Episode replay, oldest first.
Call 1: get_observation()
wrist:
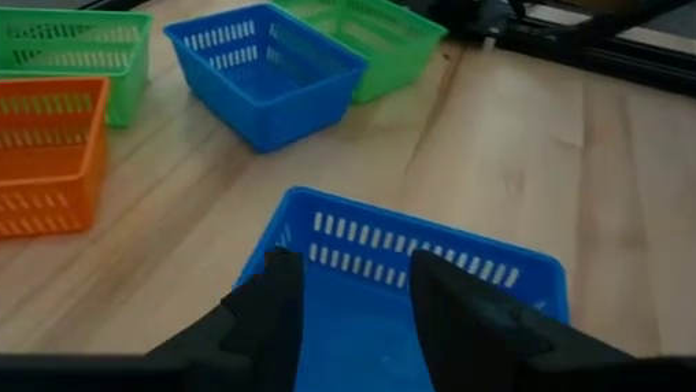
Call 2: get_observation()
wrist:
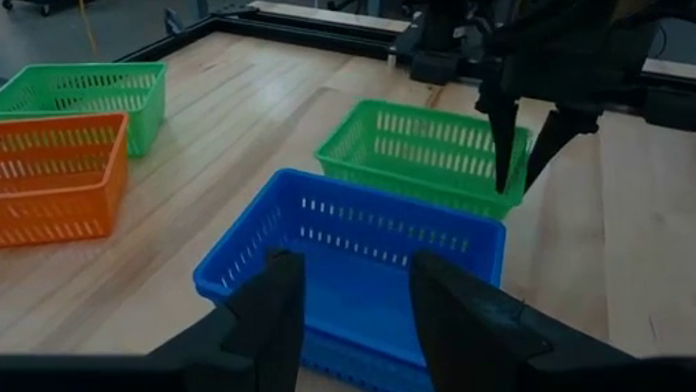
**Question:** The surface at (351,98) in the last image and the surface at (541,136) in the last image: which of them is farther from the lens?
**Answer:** surface at (351,98) in the last image

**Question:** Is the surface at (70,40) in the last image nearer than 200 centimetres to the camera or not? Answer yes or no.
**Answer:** no

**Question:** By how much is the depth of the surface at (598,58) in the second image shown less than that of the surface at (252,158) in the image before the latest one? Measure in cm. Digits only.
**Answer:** 10.6

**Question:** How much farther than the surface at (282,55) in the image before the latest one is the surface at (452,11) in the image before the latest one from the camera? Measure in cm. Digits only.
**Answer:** 9.8

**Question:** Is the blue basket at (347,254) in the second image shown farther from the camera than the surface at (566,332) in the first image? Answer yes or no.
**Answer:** yes

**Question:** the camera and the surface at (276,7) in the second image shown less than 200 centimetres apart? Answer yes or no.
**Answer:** yes

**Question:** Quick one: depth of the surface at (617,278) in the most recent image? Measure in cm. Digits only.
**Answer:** 35.0

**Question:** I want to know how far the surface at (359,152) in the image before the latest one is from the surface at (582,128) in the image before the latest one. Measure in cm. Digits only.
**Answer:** 24.8

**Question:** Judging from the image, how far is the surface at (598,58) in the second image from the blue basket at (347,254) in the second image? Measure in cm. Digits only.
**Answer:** 20.3

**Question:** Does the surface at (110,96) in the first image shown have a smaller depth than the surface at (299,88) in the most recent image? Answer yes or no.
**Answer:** yes

